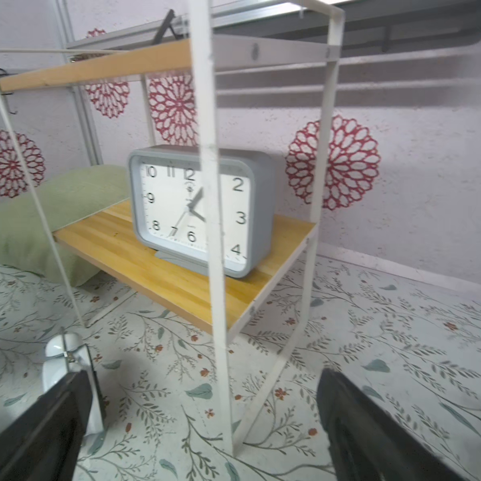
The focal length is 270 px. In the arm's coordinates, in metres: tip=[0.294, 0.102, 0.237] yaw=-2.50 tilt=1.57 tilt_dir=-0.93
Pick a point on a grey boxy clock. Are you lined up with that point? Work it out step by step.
Grey boxy clock: pixel (165, 171)
Where the gripper would land if it went straight down: below the image
Gap right in the image ~ -0.039 m
Gap up in the image ~ 0.200 m
Image right, in the arm's axes = (cos(yaw), sin(yaw)) = (cos(-2.50), sin(-2.50)) = (-0.801, -0.598)
Image up, in the arm's axes = (-sin(yaw), cos(yaw)) = (0.598, -0.801)
Move = gap right * image right + gap up * image up = -0.039 * (-0.801, -0.598) + 0.200 * (0.598, -0.801) = (0.151, -0.137) m
New position = tip + move = (0.294, 0.102) + (0.151, -0.137) = (0.445, -0.035) m
Length of the move = sqrt(0.151**2 + (-0.137)**2) = 0.204 m
Lined up (within 0.02 m)? 0.204 >= 0.02, so no
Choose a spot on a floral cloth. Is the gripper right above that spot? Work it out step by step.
Floral cloth: pixel (451, 361)
Where the gripper would land if it went straight down: below the image
Gap right in the image ~ 0.296 m
Gap up in the image ~ 0.178 m
Image right, in the arm's axes = (cos(yaw), sin(yaw)) = (cos(-2.50), sin(-2.50)) = (-0.801, -0.598)
Image up, in the arm's axes = (-sin(yaw), cos(yaw)) = (0.598, -0.801)
Move = gap right * image right + gap up * image up = 0.296 * (-0.801, -0.598) + 0.178 * (0.598, -0.801) = (-0.131, -0.320) m
New position = tip + move = (0.294, 0.102) + (-0.131, -0.320) = (0.163, -0.218) m
Length of the move = sqrt((-0.131)**2 + (-0.320)**2) = 0.346 m
Lined up (within 0.02 m)? 0.346 >= 0.02, so no
